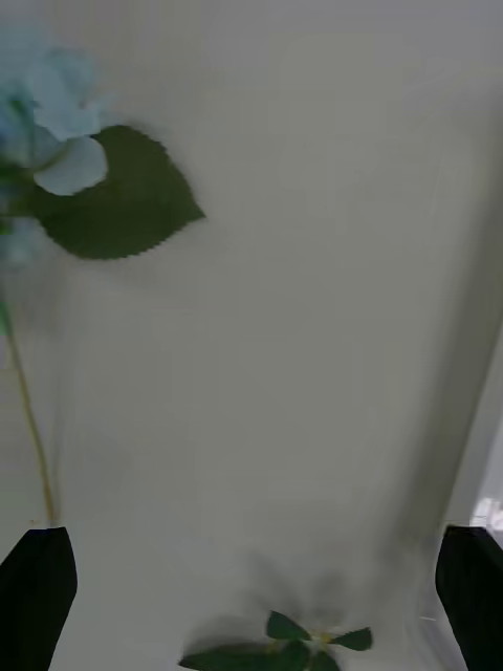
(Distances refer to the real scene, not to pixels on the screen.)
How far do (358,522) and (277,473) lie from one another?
6.9 cm

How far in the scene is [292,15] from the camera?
22.0cm

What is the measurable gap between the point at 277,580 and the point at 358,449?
0.120 meters

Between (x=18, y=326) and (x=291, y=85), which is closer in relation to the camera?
(x=291, y=85)

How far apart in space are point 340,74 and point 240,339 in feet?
0.527

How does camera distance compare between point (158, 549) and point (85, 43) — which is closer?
point (85, 43)

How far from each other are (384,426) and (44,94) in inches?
11.39

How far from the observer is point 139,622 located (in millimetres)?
318

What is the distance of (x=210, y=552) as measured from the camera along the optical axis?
300mm

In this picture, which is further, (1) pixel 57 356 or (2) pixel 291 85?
(1) pixel 57 356

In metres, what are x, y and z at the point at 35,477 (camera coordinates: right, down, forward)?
(-0.152, 0.101, 0.294)

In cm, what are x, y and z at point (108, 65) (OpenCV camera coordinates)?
(-7.8, -15.4, 23.0)

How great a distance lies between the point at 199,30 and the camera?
22.4 cm

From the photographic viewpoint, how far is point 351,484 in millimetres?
281

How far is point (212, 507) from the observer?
0.291m

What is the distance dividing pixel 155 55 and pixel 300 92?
84mm

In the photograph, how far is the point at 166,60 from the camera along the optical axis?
0.749ft

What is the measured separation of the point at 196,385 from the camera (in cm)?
27.1

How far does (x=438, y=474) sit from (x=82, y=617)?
0.292 meters

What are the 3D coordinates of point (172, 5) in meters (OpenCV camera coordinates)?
(-0.040, -0.181, 0.222)

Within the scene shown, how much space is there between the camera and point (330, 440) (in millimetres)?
275
